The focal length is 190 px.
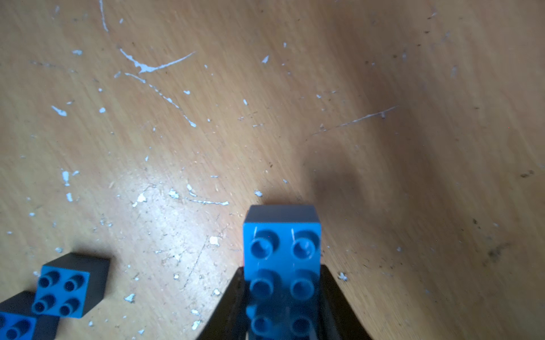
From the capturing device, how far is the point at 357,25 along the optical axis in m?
0.17

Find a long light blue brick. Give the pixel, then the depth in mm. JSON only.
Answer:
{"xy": [282, 253], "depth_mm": 74}

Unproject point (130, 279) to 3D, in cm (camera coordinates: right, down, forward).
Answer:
(-11.7, 8.4, 15.5)

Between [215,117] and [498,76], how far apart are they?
10.42 inches

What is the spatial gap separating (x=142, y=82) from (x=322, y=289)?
0.18 meters

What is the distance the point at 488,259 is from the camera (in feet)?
0.59

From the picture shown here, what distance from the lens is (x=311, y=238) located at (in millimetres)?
74

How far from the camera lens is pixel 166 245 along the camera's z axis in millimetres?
157

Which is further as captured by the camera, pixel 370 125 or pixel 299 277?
pixel 370 125

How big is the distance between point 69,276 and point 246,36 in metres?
0.21

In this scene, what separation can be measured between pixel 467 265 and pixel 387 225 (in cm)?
8.7

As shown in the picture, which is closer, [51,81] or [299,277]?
[299,277]

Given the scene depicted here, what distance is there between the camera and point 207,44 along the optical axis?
0.516 feet

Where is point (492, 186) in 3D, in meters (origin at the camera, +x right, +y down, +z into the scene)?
(0.206, 0.015, 0.179)

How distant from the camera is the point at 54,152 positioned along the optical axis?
150 mm

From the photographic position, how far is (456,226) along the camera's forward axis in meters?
0.18

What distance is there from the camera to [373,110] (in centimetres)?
16.9
